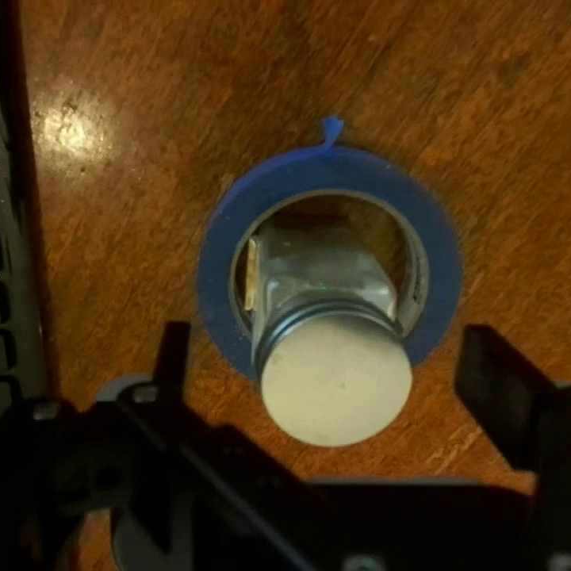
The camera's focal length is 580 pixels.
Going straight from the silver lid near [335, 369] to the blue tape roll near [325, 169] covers 9.2 centimeters.
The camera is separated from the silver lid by 16.2 centimeters.
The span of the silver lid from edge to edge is 4.2 centimeters.
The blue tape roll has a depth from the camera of 22.4 centimeters.
